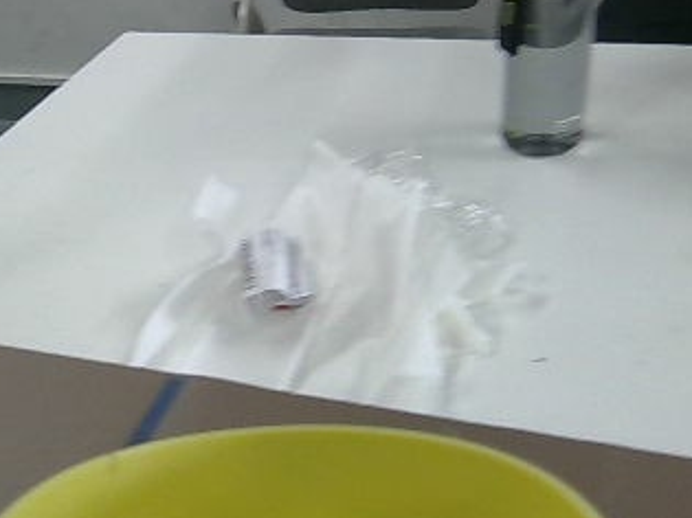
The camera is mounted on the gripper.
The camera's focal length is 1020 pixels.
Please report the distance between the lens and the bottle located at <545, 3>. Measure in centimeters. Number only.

82.6

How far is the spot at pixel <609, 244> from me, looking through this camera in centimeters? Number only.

78.1

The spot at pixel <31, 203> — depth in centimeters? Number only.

87.5

